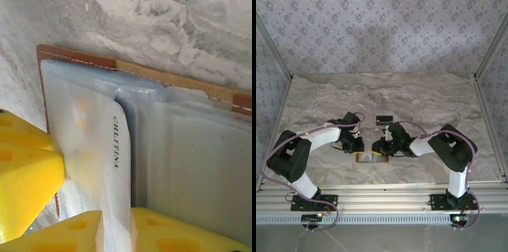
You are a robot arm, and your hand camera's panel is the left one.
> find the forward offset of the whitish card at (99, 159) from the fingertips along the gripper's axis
1.3 centimeters
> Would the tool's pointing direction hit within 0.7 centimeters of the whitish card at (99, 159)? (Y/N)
N
